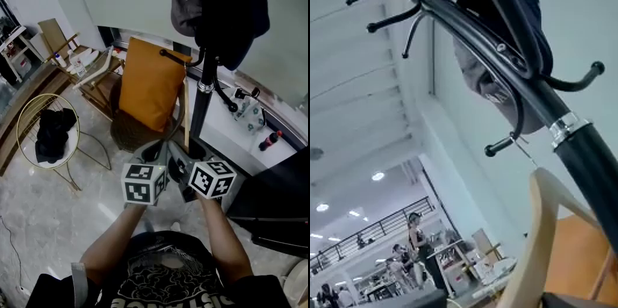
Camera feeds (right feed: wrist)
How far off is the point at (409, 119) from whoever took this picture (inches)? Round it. 103 in
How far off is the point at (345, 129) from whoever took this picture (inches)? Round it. 89 in
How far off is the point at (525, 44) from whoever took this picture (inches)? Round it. 7 in
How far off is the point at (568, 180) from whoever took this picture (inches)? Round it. 29 in
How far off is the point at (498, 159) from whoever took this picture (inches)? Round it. 52 in
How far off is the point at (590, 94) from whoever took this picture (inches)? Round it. 22 in
